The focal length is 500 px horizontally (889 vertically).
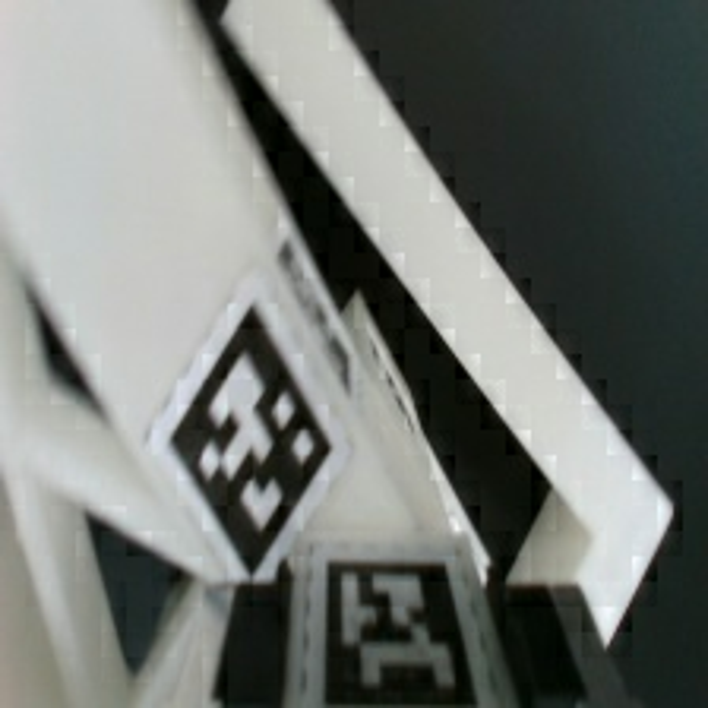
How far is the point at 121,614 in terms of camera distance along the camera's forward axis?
19.8cm

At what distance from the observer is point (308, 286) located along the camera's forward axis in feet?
0.307

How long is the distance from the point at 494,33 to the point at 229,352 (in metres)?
0.130

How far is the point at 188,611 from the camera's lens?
0.099m

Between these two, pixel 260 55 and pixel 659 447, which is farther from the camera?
pixel 659 447

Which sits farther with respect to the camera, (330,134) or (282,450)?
(330,134)

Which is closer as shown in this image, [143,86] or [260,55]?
[143,86]

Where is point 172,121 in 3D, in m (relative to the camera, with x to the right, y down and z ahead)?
(-0.029, -0.020, 0.077)

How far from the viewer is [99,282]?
8.0cm

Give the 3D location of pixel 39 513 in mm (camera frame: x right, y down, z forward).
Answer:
(-59, 17, 93)

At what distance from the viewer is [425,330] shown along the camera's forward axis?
0.187m

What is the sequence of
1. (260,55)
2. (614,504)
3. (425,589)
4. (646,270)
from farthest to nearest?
1. (646,270)
2. (614,504)
3. (260,55)
4. (425,589)

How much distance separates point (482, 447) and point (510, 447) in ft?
0.037

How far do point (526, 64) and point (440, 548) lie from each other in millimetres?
130

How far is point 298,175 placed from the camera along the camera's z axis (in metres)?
0.177

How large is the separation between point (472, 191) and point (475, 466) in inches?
2.36

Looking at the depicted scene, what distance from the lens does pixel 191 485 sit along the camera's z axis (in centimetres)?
8.5

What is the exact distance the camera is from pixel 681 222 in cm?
18.5

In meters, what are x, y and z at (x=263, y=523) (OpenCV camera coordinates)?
(-0.017, 0.017, 0.087)

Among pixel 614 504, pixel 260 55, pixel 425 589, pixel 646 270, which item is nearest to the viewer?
pixel 425 589

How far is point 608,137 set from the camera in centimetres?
18.0

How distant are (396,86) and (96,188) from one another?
117 millimetres

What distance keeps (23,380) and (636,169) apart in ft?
0.622
